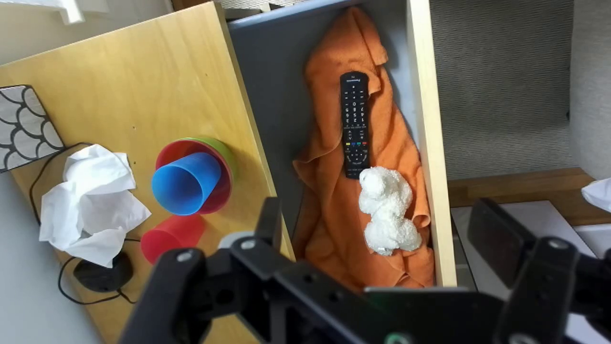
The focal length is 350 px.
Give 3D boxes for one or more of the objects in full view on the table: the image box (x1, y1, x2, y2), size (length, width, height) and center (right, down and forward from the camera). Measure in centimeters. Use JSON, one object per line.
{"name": "crumpled white tissue", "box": [39, 144, 151, 268], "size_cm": [17.4, 15.9, 7.8], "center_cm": [-35.8, 5.4, 58.9]}

